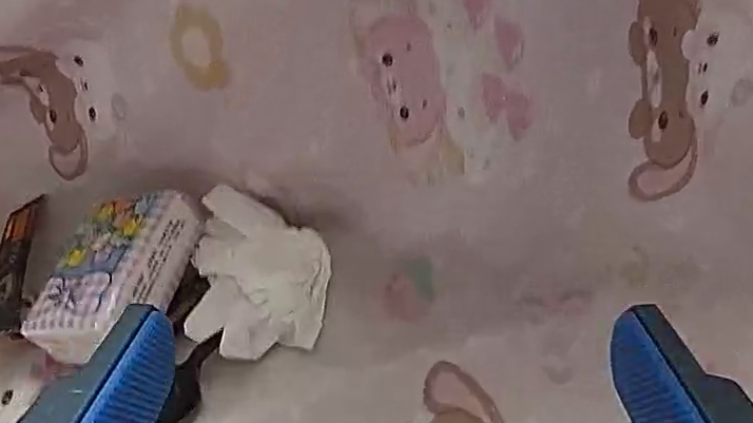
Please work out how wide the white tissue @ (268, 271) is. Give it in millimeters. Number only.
52
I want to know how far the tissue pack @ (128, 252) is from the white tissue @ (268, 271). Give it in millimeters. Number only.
54
